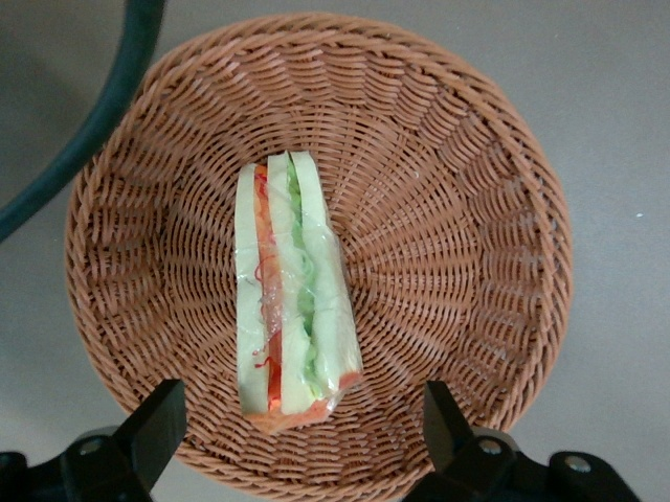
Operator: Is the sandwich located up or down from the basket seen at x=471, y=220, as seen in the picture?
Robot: Down.
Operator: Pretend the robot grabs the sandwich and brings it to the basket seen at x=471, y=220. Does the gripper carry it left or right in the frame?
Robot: Right.
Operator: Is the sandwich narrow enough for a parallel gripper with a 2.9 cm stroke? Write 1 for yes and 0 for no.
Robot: 0
